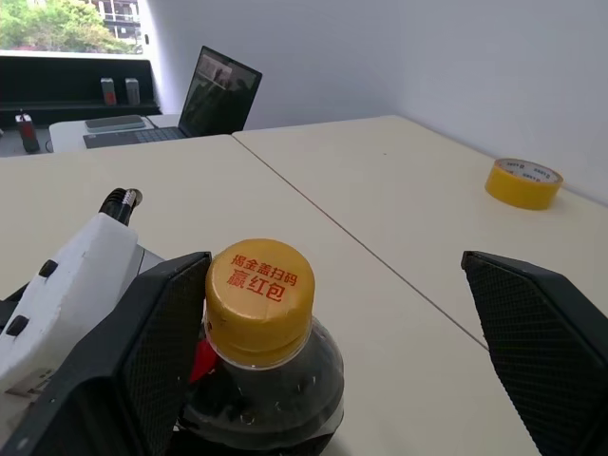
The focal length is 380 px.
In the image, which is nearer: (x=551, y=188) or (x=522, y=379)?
(x=522, y=379)

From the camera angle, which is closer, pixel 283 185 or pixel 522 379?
pixel 522 379

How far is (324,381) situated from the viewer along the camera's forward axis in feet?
0.38

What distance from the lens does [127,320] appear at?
6.5cm

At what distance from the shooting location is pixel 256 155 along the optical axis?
524 millimetres

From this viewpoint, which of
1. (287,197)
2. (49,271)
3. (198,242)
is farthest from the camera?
(287,197)

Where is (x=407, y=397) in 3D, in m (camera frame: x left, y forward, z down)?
(-0.068, 0.235, 0.107)

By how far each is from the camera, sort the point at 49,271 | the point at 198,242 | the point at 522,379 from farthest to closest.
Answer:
the point at 198,242 > the point at 49,271 > the point at 522,379

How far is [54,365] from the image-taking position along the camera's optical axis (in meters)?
0.09

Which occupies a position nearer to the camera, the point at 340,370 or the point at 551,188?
the point at 340,370

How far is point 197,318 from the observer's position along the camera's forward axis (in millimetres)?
91

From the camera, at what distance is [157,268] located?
8.3cm

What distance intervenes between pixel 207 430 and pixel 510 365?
0.09m

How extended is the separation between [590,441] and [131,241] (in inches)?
4.56

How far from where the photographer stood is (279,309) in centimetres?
8.8

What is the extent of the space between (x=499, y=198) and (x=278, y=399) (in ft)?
1.55

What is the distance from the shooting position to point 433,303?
31.3 cm

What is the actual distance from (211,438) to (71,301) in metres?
0.06

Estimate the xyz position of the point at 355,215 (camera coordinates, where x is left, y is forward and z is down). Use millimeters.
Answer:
(-63, 420, -15)

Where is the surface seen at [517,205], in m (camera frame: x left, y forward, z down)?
(-0.280, 0.477, -0.030)

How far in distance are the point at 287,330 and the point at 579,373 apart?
0.189ft

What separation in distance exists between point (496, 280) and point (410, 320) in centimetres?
22.1

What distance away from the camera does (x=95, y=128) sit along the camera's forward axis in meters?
0.84
